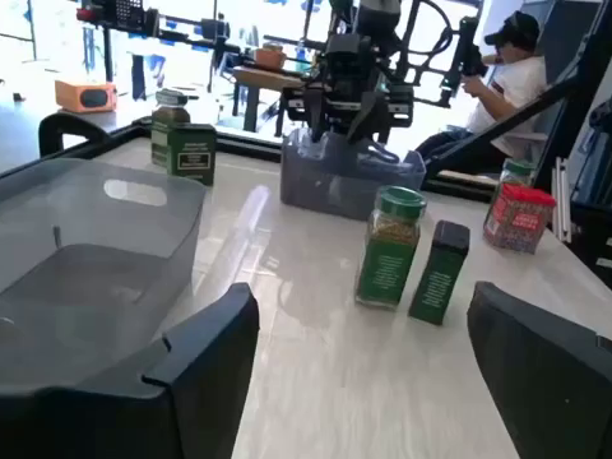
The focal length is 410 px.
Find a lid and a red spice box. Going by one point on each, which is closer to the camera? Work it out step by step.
Lid: at (400, 202), depth: about 37.4 cm
Red spice box: at (519, 216), depth: about 63.2 cm
Comparison: 37.4 < 63.2
Closer to the camera: lid
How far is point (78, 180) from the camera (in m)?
0.410
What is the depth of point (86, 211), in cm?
42.6
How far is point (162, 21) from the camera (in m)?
2.952
